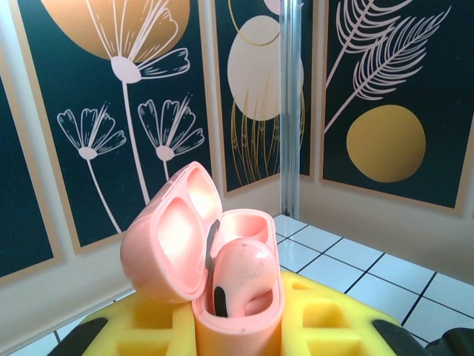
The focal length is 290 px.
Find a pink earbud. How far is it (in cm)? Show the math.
Location: (246, 267)
Edge pixels: (245, 238), (245, 305)
Apparent size = 305 - 238 = 67 px
Real size ~ 1.5 cm
Distance from the camera = focal length * real size / apparent size = 290 * 1.5 / 67 = 6.5 cm
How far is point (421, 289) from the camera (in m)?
0.54
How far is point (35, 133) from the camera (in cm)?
44.4
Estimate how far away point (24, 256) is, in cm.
46.7
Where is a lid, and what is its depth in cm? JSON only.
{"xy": [178, 220], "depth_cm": 7.6}
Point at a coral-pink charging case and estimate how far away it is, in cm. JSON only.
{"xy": [161, 274], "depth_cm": 5.9}
